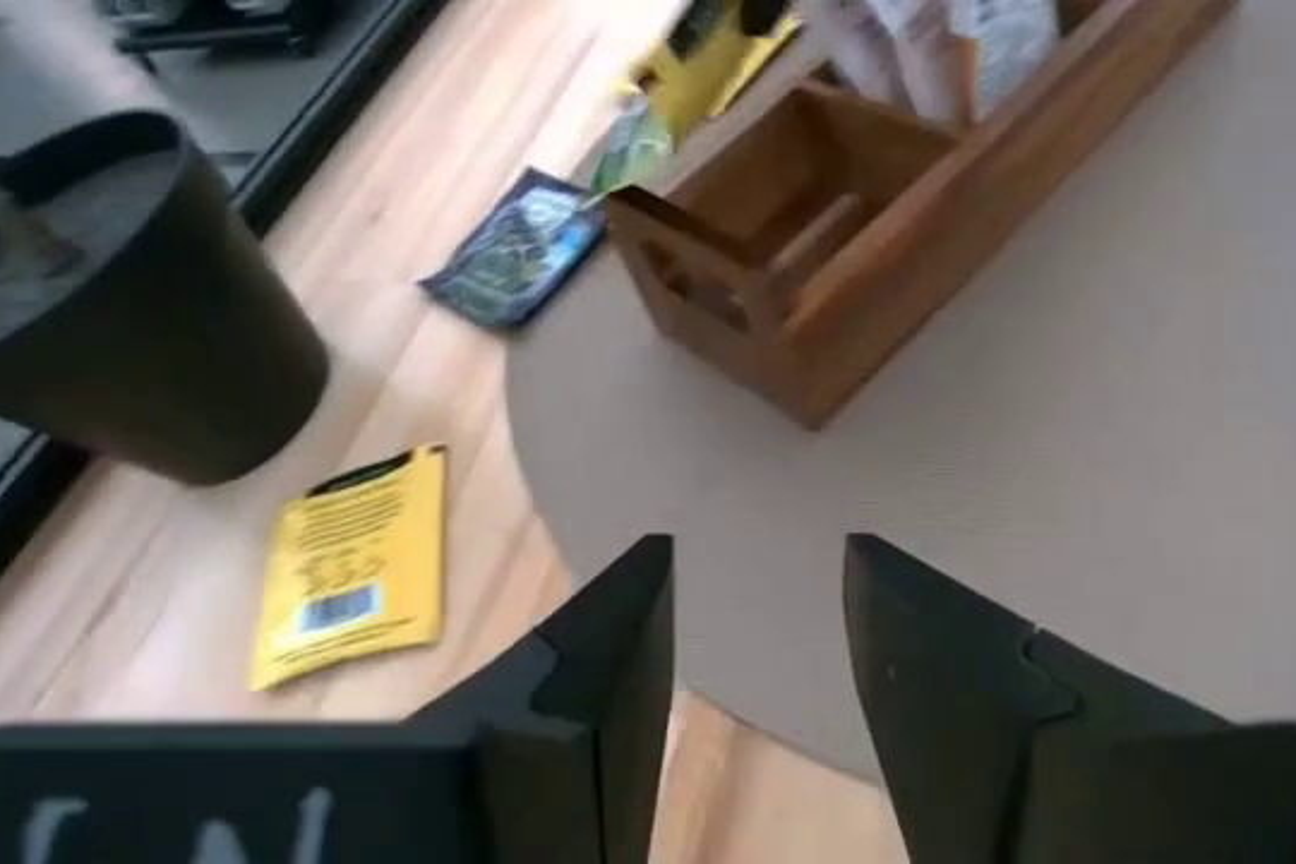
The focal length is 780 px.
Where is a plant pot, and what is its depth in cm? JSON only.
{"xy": [166, 368], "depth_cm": 25.1}
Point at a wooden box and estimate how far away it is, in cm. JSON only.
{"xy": [822, 296], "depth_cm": 20.4}
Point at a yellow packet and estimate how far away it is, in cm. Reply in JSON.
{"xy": [358, 555], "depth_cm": 25.5}
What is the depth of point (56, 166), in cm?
28.8
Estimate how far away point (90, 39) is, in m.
3.15
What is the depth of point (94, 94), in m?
2.83
